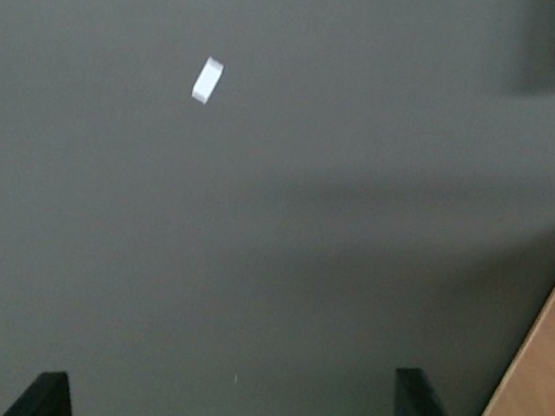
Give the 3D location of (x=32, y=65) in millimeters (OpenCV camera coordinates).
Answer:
(-251, -146, 561)

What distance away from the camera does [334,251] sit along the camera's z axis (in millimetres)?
630

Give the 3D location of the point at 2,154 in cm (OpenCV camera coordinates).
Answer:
(-29.5, -5.8, 58.8)

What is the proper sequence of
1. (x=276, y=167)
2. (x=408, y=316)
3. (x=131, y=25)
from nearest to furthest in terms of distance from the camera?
(x=131, y=25) < (x=276, y=167) < (x=408, y=316)

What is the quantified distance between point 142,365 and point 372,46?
1.477 ft

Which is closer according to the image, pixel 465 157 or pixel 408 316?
pixel 465 157

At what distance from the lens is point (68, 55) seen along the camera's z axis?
1.834ft

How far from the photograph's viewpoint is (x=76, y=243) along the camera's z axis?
0.621 meters

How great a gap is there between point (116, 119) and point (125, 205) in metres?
0.095

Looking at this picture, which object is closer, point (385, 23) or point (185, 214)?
point (385, 23)

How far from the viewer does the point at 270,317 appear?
0.654 metres

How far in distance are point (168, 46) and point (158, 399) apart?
42.0 cm

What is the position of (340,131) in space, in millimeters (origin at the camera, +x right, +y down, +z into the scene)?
(67, -81, 589)

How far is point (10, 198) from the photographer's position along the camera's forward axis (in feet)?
1.979

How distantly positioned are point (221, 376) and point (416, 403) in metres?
0.581

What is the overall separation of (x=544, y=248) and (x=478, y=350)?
0.474ft

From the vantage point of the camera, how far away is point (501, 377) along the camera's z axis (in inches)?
26.98

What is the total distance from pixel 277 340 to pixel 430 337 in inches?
7.18

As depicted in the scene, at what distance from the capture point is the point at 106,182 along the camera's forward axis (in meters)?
0.600

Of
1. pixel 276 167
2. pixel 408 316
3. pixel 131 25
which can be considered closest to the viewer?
pixel 131 25

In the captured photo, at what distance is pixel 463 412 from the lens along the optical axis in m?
0.700

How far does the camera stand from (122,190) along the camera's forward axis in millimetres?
603

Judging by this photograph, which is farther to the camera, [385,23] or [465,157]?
[465,157]
